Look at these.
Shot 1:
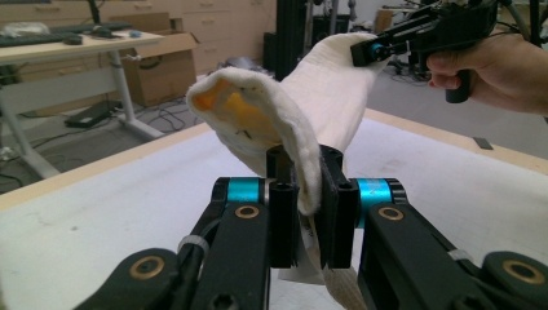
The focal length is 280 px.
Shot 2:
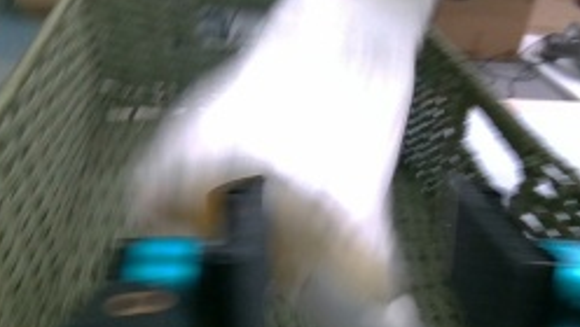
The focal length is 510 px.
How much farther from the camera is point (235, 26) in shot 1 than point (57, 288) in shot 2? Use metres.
2.80 m
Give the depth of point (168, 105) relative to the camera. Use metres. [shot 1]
Around 2.38 m
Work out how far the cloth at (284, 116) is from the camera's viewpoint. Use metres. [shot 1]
Around 0.10 m
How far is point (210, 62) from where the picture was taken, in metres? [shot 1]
Around 2.99 m
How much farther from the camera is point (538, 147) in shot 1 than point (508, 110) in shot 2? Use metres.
1.72 m
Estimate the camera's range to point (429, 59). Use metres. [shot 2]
Around 0.37 m
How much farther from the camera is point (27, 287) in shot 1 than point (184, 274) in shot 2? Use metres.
0.18 m
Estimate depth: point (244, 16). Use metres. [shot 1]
Around 3.12 m
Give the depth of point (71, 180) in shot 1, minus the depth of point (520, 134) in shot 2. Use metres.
0.15 m
